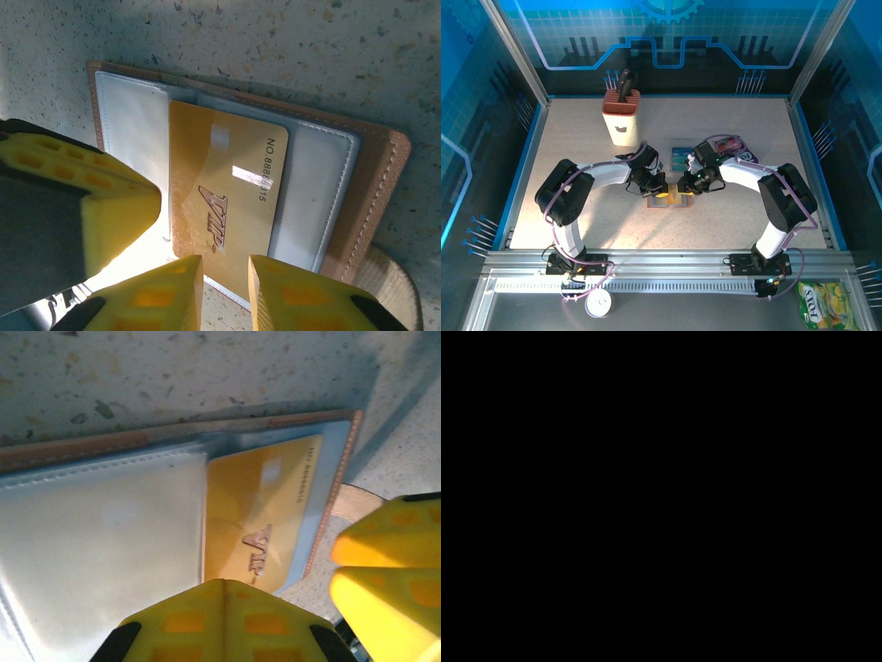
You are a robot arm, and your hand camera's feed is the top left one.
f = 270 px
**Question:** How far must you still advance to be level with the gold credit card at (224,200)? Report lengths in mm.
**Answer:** 28 mm

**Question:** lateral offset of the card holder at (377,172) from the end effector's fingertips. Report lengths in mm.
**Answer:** 45 mm right

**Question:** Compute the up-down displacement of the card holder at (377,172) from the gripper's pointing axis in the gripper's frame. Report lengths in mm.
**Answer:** 36 mm up

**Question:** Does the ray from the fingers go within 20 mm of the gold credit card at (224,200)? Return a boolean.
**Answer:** True

